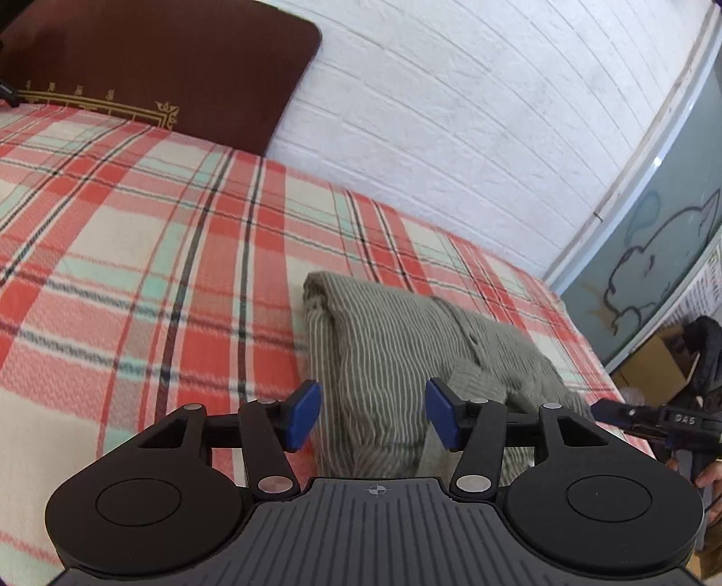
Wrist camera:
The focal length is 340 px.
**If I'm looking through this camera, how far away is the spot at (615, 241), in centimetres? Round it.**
The spot at (615, 241) appears at a camera distance of 80 centimetres.

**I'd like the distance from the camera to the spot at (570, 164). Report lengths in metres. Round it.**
The depth of the spot at (570, 164) is 0.63 metres.

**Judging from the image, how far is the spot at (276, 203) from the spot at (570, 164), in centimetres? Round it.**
The estimated distance from the spot at (570, 164) to the spot at (276, 203) is 65 centimetres.

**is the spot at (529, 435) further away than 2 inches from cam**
yes

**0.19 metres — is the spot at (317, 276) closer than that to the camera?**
no

